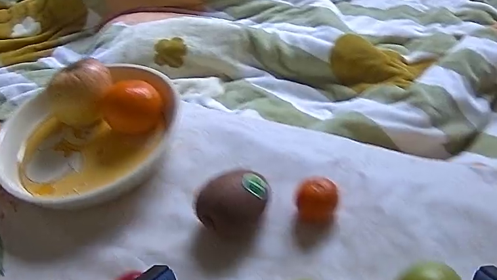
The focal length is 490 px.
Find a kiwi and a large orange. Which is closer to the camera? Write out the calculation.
Kiwi: pixel (232, 200), depth ≈ 35.3 cm
Large orange: pixel (134, 106), depth ≈ 42.5 cm
Depths: 35.3 < 42.5
Closer: kiwi
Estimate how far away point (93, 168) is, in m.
0.417
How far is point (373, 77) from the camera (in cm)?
78.5
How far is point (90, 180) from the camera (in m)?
0.406
